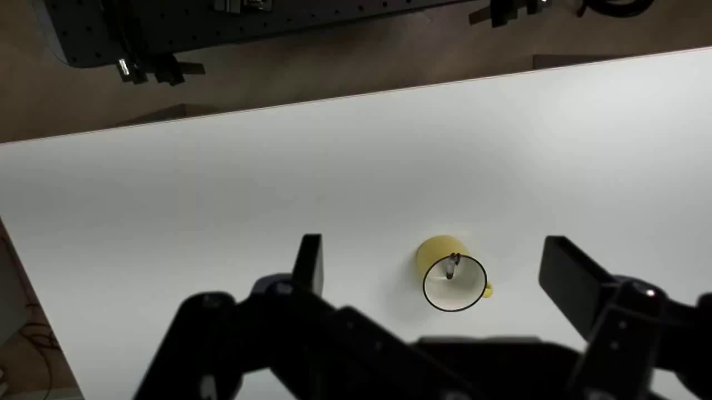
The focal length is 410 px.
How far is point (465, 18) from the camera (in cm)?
125.9
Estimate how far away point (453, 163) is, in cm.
61.4
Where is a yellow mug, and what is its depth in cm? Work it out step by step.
Pixel: (456, 285)
Edge pixels: (431, 237), (467, 308)
Span in pixels = sqrt((467 - 431)^2 + (308 - 237)^2) = 80 px
Physical span: about 11.8 cm
Distance from the camera = focal length * physical span / span in pixels = 410 * 11.8 / 80 = 60.5 cm
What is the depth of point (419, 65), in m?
1.299
